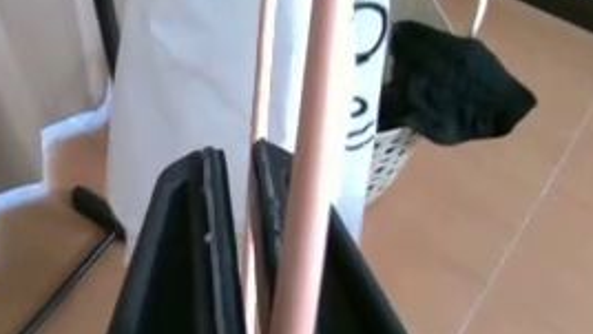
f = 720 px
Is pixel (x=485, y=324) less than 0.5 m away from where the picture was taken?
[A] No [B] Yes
A
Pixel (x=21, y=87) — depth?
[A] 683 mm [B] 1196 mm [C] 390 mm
B
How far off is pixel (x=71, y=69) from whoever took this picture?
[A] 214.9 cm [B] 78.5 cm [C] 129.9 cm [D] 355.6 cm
C
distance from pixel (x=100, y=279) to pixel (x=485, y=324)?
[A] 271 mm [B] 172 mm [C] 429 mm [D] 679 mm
D
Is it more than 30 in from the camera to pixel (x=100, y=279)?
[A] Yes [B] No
A
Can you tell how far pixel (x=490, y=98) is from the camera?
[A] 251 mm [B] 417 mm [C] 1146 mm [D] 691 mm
C
